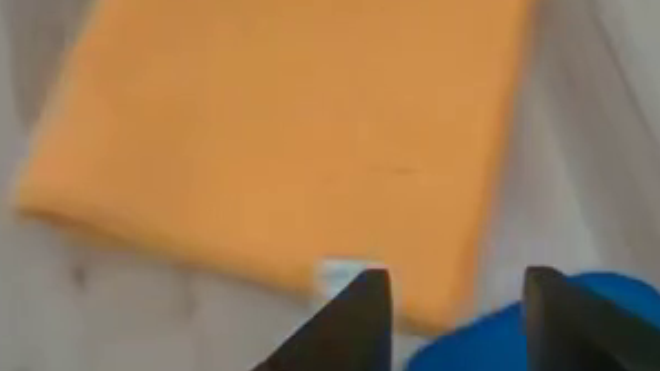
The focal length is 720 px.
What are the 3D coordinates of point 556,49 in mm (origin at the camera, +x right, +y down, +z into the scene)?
(80, -48, 248)

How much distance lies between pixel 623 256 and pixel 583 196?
0.076ft

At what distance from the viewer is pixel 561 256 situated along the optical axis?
0.734 ft

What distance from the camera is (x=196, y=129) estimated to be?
0.232 metres

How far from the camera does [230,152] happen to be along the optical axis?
23.0 centimetres

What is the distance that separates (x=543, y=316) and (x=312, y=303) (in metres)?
0.134

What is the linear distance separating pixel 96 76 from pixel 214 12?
0.044 m

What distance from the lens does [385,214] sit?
0.737 ft

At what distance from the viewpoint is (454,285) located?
21.8cm

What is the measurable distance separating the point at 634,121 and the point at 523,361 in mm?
95

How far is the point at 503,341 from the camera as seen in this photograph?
21.0cm

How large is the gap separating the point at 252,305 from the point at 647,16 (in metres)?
0.175

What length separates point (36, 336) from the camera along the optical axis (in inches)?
8.50

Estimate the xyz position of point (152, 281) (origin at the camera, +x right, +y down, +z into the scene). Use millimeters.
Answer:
(-53, 29, 220)

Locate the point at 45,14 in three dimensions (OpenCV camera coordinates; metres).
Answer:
(-0.100, -0.060, 0.259)

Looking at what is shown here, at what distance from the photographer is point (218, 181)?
0.227 metres

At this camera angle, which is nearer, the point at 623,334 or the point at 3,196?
the point at 623,334

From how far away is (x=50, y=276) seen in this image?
0.221m

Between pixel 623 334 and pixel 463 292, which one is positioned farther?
pixel 463 292

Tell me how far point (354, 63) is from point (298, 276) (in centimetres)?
7.4

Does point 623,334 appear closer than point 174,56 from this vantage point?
Yes
